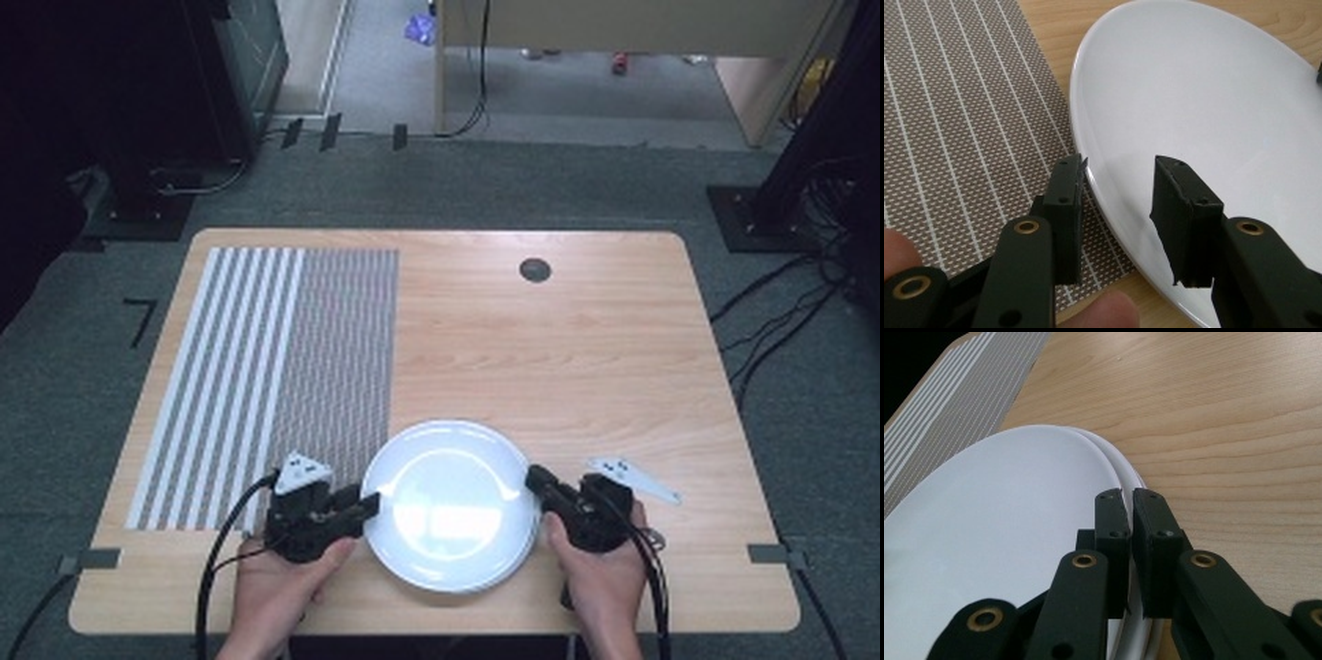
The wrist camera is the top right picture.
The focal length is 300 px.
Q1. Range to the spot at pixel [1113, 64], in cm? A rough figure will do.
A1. Roughly 15 cm.

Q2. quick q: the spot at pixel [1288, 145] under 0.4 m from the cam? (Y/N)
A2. Y.

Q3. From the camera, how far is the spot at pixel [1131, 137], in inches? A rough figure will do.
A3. Roughly 6 in.

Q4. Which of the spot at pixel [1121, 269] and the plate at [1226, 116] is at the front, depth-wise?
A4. The spot at pixel [1121, 269].

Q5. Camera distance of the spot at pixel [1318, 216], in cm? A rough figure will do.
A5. Roughly 18 cm.

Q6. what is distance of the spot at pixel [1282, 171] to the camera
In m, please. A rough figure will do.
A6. Roughly 0.19 m.

